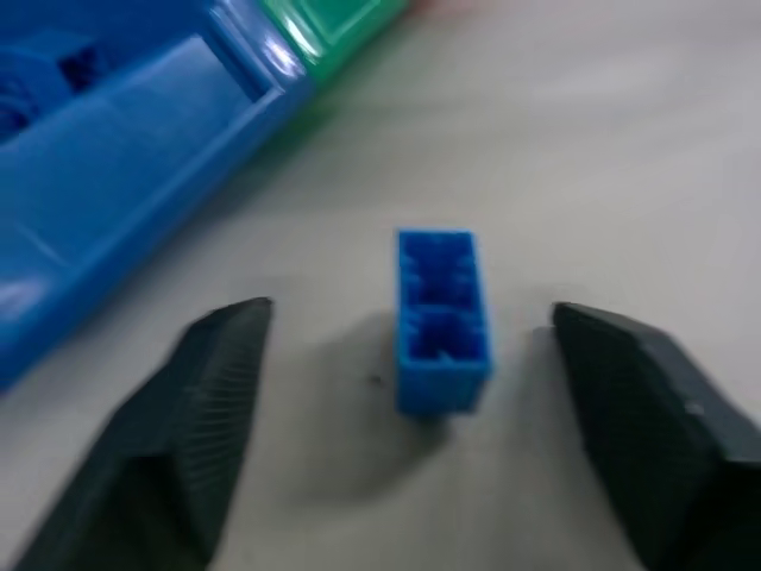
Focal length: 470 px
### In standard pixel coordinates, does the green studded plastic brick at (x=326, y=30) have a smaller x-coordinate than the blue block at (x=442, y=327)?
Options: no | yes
yes

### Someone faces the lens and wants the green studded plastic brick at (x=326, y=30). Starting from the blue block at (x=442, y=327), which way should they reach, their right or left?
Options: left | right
right

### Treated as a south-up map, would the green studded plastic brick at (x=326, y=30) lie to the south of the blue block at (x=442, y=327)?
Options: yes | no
yes

